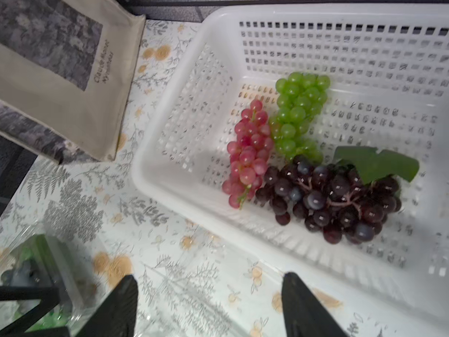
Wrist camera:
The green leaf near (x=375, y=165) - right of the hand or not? yes
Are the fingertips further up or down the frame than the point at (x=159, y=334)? The fingertips are further up in the frame.
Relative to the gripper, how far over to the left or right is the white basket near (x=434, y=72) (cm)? Looks like 25.7 centimeters to the right.
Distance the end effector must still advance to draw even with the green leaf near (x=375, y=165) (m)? That'd be 0.141 meters.
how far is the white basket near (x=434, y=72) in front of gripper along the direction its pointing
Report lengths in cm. Still 22.5 centimeters.
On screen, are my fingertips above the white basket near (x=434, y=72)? No.
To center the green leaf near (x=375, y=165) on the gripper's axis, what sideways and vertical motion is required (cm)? Move the gripper 15.9 centimeters to the right and 3.2 centimeters down.
